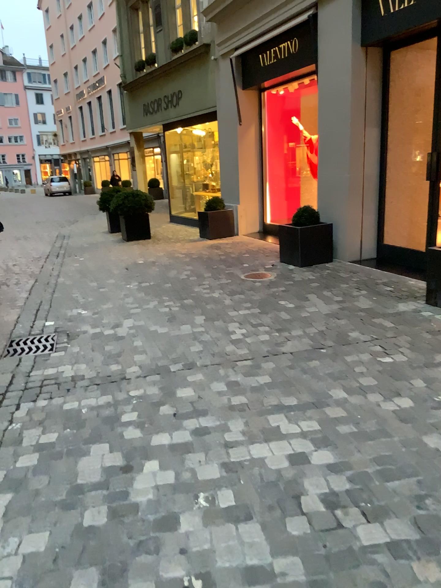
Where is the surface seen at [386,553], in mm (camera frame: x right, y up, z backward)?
(552, -883, -1618)

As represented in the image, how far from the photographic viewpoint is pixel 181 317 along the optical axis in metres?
4.35

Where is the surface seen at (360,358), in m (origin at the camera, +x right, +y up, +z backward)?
(0.94, -0.47, -3.24)

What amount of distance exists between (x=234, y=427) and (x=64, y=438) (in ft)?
2.83

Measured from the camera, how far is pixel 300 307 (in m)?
4.40

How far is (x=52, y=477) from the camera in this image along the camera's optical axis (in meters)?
2.14

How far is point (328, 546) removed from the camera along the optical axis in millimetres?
1662

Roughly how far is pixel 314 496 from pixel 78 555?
90cm

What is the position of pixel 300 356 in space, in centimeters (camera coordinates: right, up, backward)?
(56, -47, -334)

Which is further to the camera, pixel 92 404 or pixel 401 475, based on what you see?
pixel 92 404

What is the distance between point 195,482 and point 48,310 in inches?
131

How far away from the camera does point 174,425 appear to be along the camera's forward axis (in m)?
2.53

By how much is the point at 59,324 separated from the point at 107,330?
23.0 inches

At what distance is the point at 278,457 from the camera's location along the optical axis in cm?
219

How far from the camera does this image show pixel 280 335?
376 centimetres

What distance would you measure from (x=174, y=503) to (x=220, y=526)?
0.76 ft

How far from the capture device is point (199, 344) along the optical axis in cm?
366

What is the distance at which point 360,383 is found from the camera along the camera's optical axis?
287 centimetres

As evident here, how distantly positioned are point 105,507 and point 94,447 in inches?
18.8
